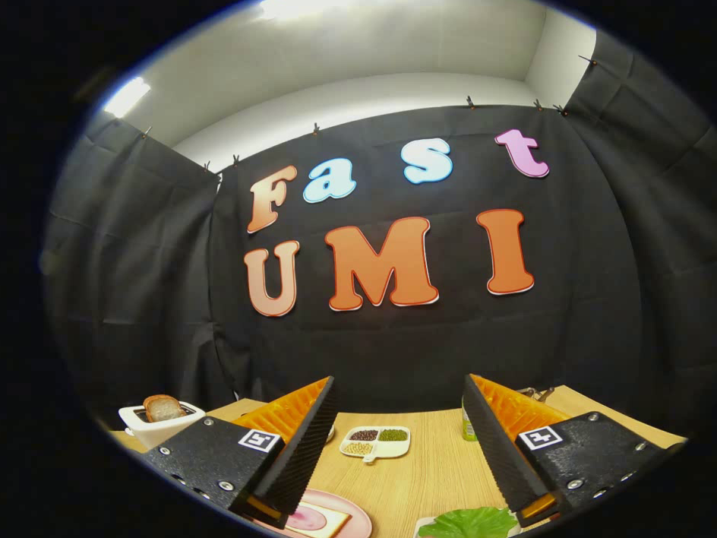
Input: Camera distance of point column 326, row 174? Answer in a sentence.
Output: In camera coordinates, point column 326, row 174 has a depth of 107.6 centimeters.
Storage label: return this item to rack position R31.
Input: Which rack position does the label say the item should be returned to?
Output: The item should be returned to rack position R31.
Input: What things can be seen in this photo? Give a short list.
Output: Gripper jaws, toaster with bread, divided dish, pink plate, green leaf, table, black curtain, colourful letters
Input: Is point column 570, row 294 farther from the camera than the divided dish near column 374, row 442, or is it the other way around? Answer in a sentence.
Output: Depth comparison of point column 570, row 294 and the divided dish near column 374, row 442: the farther is point column 570, row 294.
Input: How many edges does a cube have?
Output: Twelve edges
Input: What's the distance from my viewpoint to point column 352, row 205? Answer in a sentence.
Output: The z-distance from the camera to point column 352, row 205 is 95.6 centimeters.
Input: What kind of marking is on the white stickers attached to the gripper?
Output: Black-and-white square marker patterns
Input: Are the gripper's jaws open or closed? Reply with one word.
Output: Open
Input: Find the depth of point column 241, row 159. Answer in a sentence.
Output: From the lens, point column 241, row 159 is about 143.6 centimeters away.
